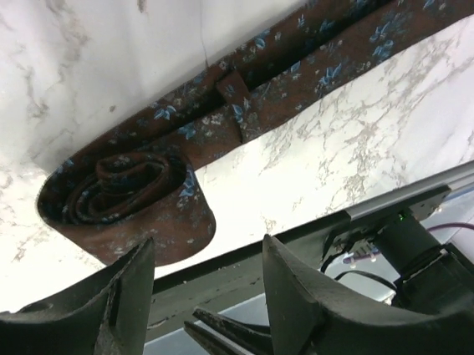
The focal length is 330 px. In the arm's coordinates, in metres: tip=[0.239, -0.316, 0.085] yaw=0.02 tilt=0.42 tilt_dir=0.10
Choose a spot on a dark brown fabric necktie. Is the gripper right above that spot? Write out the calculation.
Dark brown fabric necktie: pixel (128, 190)
Where the gripper would land: (191, 210)
Error right in the picture ≈ -0.025 m
Error up in the picture ≈ 0.000 m
Picture right, in the arm's axes = (cos(yaw), sin(yaw)) = (cos(0.02), sin(0.02)) = (1.000, 0.020)
Picture up, in the arm's axes = (-sin(yaw), cos(yaw)) = (-0.020, 1.000)
Move = error right * picture right + error up * picture up = -0.025 * (1.000, 0.020) + 0.000 * (-0.020, 1.000) = (-0.025, -0.001) m
New position = tip + move = (0.239, -0.316) + (-0.025, -0.001) = (0.214, -0.317) m
Distance to move = sqrt((-0.025)^2 + (-0.001)^2) = 0.025 m
Lined up (within 0.02 m)? 0.025 >= 0.02, so no
